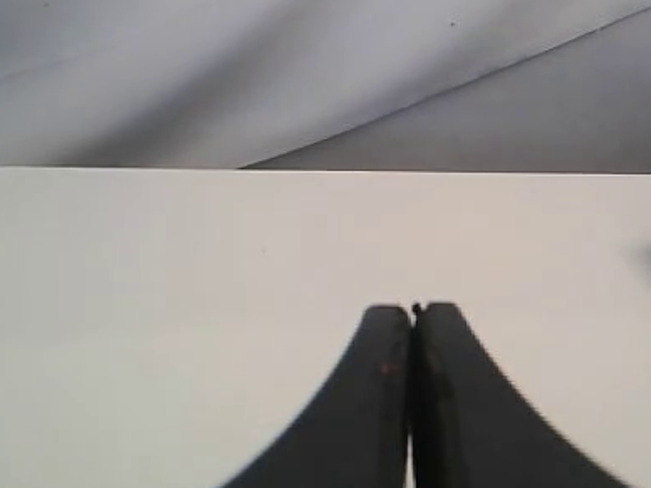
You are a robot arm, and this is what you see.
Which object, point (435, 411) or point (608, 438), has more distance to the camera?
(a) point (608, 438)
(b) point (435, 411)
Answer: a
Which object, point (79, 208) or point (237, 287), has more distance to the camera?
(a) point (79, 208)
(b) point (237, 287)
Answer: a
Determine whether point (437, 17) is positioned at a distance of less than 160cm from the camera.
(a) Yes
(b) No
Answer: a
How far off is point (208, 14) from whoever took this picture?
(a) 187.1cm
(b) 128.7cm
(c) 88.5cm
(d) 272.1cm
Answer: c
